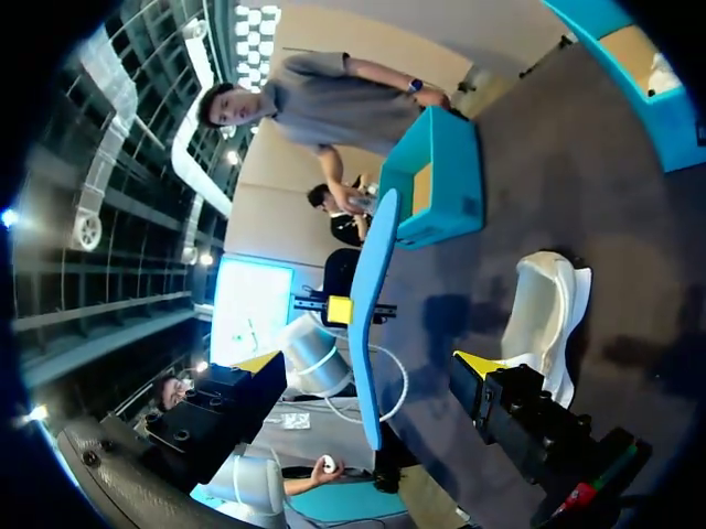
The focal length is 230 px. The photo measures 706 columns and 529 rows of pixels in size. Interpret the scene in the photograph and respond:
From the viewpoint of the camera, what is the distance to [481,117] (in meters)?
0.460

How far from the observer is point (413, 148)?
0.644m

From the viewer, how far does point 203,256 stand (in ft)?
15.738

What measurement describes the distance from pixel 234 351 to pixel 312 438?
4.132ft

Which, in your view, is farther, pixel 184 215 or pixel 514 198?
pixel 184 215

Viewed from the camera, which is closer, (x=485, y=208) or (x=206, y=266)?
(x=485, y=208)

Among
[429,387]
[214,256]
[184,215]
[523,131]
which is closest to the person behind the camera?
[523,131]

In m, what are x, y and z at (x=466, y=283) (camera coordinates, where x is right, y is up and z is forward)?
(0.221, -0.029, 0.496)

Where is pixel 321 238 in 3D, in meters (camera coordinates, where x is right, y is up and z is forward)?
(-0.420, 0.289, 2.034)

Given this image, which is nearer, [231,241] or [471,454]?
[471,454]

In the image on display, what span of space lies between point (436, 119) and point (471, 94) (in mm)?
1920

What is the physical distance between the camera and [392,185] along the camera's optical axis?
2.609 ft

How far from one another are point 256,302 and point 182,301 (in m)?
4.813

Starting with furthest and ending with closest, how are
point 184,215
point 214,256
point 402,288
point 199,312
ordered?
point 214,256 > point 199,312 > point 184,215 > point 402,288

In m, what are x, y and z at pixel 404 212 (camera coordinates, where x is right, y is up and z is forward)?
(0.128, 0.211, 0.809)

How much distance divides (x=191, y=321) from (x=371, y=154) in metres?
5.701

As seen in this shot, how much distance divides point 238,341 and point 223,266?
628mm

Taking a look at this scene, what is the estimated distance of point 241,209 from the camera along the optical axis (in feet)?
5.973

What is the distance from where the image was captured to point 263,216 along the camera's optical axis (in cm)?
188.2

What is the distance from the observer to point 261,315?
5.678 feet

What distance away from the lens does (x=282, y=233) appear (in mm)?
1939

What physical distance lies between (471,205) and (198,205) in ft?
19.106

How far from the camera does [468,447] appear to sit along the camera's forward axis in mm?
352
